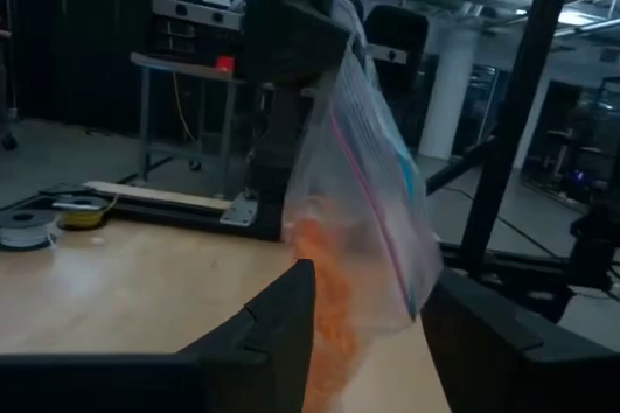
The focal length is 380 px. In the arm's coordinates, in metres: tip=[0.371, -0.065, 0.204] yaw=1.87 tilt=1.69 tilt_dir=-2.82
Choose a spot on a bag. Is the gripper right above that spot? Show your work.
Bag: pixel (362, 219)
Where the gripper would land: (371, 276)
Offset right in the image ≈ -0.006 m
Offset up in the image ≈ 0.003 m
Image right, in the arm's axes = (cos(yaw), sin(yaw)) = (cos(1.87), sin(1.87)) = (-0.295, 0.956)
Image up, in the arm's axes = (-sin(yaw), cos(yaw)) = (-0.956, -0.295)
Move = offset right × image right + offset up × image up = -0.006 × (-0.295, 0.956) + 0.003 × (-0.956, -0.295) = (-0.001, -0.007) m
Target = tip + move = (0.371, -0.065) + (-0.001, -0.007) = (0.370, -0.072) m
Distance to move = √((-0.001)² + (-0.007)²) = 0.007 m
Lined up (within 0.02 m)? 0.007 < 0.02, so yes
